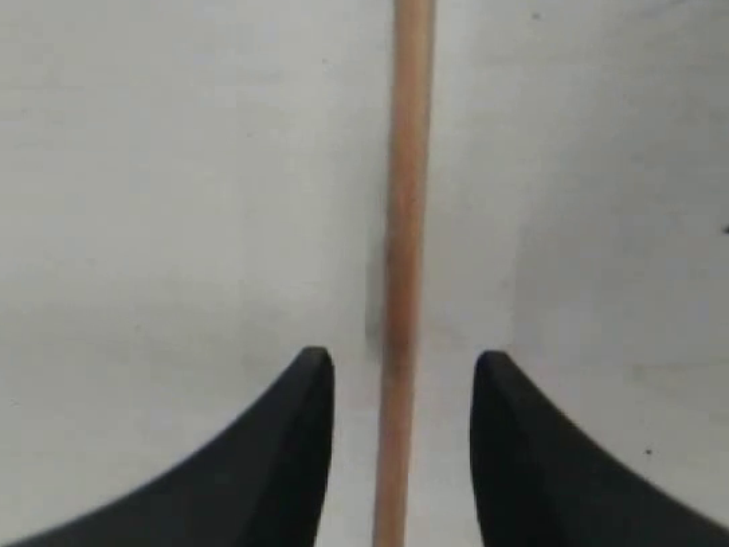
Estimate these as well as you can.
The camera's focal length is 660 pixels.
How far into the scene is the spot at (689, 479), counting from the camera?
5.6 inches.

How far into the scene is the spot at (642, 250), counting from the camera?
4.9 inches.

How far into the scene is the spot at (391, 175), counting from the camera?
5.2 inches.

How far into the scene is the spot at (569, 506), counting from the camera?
2.8 inches.

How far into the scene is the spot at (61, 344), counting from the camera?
6.9 inches.

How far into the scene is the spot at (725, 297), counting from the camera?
4.9 inches.

